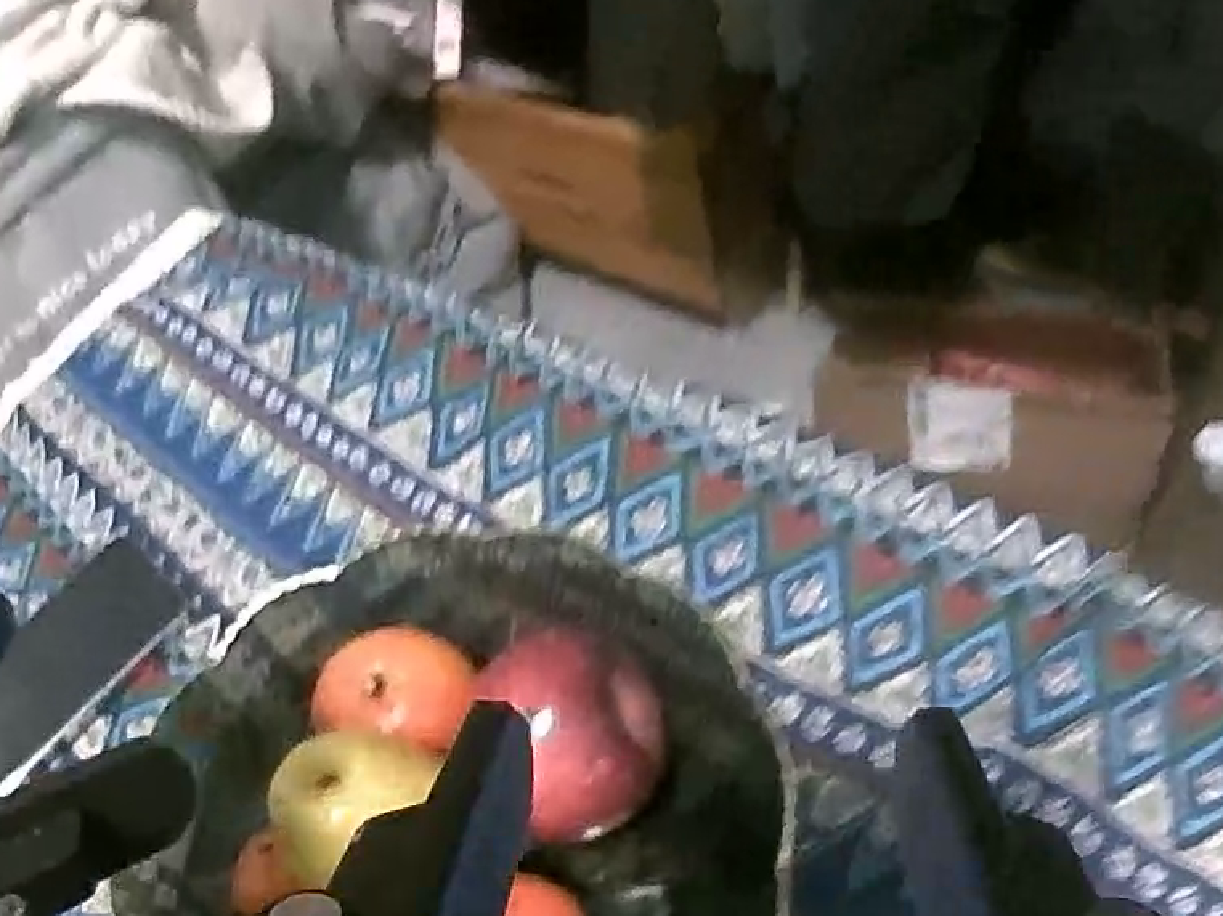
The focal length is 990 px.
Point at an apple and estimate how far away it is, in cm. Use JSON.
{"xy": [585, 698], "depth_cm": 29.9}
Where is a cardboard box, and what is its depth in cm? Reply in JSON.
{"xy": [1039, 409], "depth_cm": 68.5}
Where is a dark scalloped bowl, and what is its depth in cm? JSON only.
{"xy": [682, 894], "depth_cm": 30.4}
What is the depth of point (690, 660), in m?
0.323
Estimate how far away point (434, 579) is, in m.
0.366
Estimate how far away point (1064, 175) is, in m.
0.580
